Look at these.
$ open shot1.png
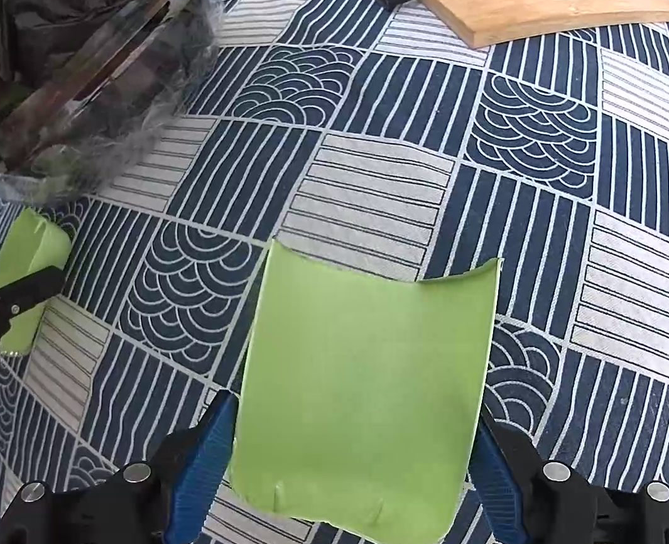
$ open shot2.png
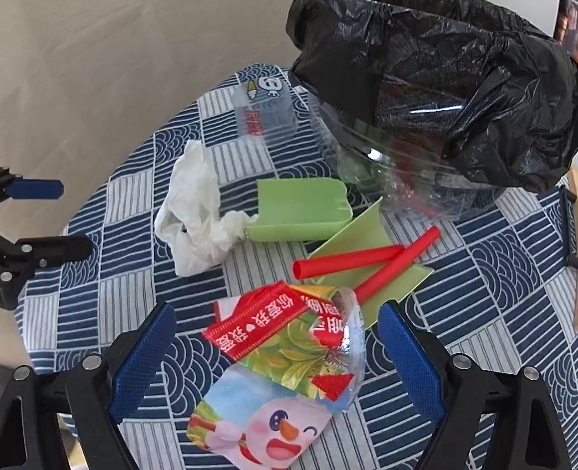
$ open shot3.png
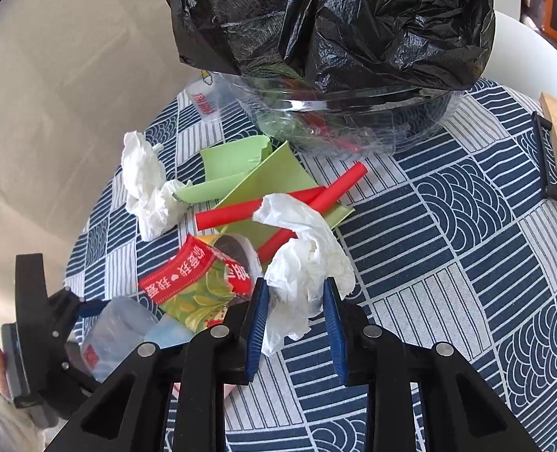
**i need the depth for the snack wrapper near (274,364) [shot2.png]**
About 16.2 centimeters.

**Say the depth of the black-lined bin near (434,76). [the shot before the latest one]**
About 11.3 centimeters.

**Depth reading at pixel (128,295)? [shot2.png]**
About 24.2 centimeters.

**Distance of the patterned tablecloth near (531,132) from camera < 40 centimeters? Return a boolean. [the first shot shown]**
True

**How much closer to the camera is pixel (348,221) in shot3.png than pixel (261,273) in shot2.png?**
5.4 centimeters.

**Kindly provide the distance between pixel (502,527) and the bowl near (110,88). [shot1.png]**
About 24.4 centimeters.

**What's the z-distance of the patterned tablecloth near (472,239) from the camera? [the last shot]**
About 14.3 centimeters.

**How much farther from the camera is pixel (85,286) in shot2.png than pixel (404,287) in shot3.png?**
9.9 centimeters.

